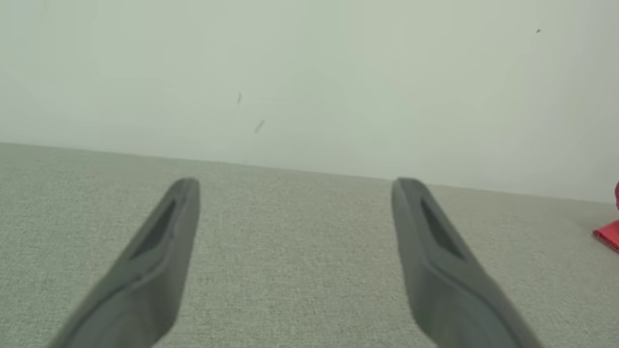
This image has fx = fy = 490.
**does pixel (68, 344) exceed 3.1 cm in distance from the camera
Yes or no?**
yes

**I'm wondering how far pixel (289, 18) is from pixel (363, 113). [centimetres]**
16.4

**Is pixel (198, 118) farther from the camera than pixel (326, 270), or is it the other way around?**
pixel (198, 118)

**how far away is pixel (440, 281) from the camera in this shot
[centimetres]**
7.7

